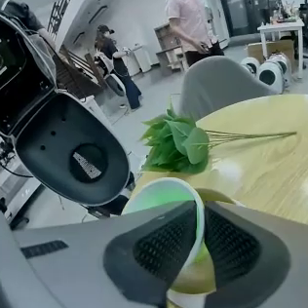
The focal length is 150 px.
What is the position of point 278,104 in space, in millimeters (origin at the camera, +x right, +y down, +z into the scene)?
(303, -120, 263)

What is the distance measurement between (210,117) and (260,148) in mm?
173

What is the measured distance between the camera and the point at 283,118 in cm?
23.0

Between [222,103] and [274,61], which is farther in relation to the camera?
[274,61]

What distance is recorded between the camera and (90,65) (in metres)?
4.87

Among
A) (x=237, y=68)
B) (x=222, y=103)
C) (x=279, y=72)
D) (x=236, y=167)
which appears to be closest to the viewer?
(x=236, y=167)

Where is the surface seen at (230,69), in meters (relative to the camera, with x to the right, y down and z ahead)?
(0.329, -0.382, 0.530)

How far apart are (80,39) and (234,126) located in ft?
24.51

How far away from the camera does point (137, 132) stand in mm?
2335

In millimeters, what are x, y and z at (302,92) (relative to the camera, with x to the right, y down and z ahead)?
(1708, -683, 1044)

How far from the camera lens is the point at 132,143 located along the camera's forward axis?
218.6 cm

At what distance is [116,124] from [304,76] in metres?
3.36

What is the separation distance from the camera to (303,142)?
0.570ft

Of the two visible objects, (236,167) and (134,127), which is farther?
(134,127)

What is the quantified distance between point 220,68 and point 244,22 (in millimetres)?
5473

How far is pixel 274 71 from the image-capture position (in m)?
1.04

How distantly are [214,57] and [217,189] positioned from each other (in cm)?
62.0

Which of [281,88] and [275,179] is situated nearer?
[275,179]

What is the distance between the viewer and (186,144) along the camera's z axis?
209 millimetres

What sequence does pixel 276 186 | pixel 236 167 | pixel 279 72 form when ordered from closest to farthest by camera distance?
pixel 276 186
pixel 236 167
pixel 279 72

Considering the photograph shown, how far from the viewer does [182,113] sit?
26.53 inches

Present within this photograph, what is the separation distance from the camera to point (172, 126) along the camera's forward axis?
23.5 centimetres

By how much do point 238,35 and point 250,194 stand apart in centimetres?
612.3
